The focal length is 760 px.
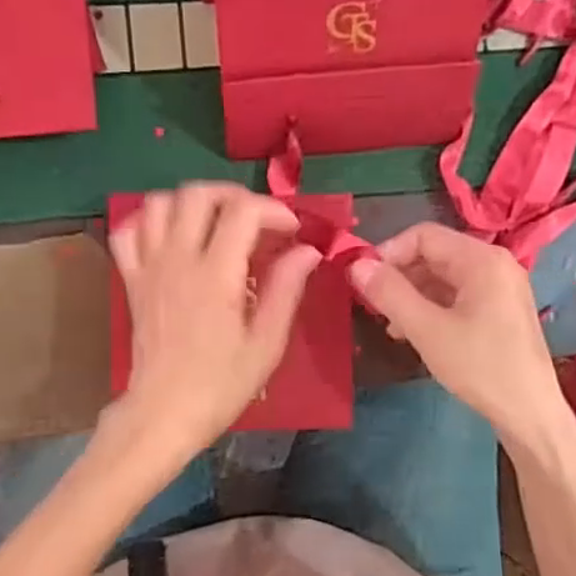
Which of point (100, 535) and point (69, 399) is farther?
point (69, 399)

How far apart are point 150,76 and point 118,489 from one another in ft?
0.776

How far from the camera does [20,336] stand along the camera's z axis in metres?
0.451

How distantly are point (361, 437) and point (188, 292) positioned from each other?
0.820ft

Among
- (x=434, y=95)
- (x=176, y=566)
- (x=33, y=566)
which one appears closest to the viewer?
(x=33, y=566)

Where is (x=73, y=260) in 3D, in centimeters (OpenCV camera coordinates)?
(-12.6, -1.6, 44.9)

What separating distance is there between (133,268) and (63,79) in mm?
118

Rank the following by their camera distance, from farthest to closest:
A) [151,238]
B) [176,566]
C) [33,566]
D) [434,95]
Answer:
1. [176,566]
2. [434,95]
3. [151,238]
4. [33,566]

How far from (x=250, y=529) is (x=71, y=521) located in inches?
6.67

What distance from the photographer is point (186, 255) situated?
0.370 metres

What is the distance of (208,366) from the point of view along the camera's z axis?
14.17 inches

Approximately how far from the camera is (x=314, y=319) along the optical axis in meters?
0.453

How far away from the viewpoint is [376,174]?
475mm

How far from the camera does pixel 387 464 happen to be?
1.834ft

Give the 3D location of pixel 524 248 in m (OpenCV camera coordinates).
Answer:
(0.145, -0.025, 0.465)

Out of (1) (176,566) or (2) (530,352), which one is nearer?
(2) (530,352)

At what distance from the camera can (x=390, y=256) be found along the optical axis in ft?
1.337

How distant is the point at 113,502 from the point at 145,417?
0.041m

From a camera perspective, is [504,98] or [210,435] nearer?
[210,435]

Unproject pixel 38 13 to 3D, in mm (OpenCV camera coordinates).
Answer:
(-138, -152, 423)

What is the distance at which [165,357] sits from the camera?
36.4 centimetres

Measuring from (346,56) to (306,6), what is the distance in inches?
1.56

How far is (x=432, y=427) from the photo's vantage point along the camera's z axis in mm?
555
